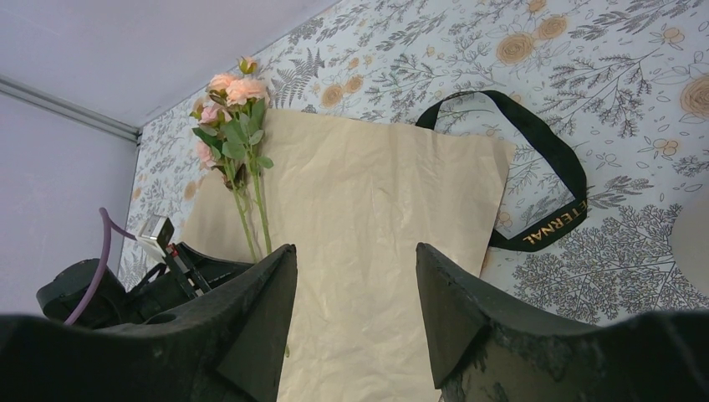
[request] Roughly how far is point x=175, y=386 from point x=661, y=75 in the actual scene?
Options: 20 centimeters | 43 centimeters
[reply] 43 centimeters
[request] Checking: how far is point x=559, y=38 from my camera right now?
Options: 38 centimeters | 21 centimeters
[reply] 38 centimeters
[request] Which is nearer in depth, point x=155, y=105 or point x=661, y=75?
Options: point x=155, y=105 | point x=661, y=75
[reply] point x=661, y=75
